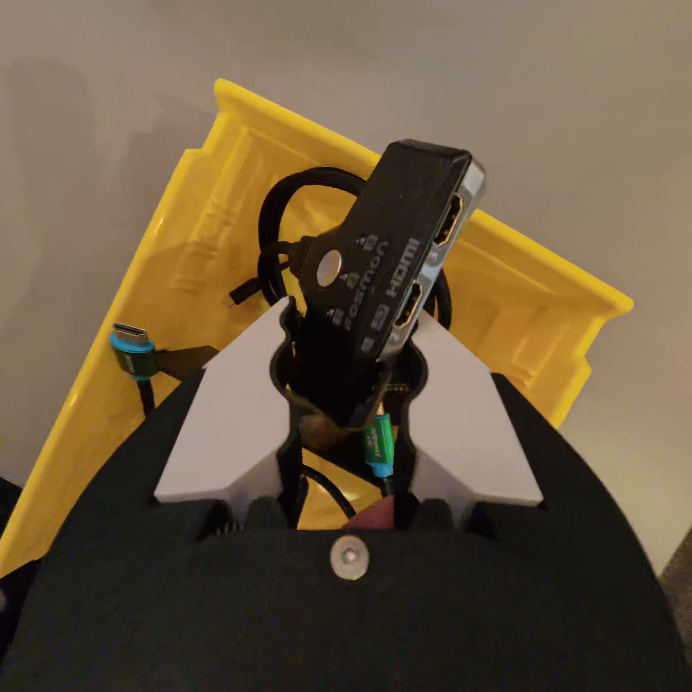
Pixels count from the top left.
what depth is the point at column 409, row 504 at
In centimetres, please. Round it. 11 centimetres.
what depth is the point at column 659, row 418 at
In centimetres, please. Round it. 25 centimetres.
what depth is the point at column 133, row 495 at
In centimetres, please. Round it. 6 centimetres.
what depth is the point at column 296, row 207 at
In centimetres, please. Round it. 24 centimetres.
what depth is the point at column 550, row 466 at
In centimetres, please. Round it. 7 centimetres.
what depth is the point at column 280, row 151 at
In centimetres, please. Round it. 17 centimetres.
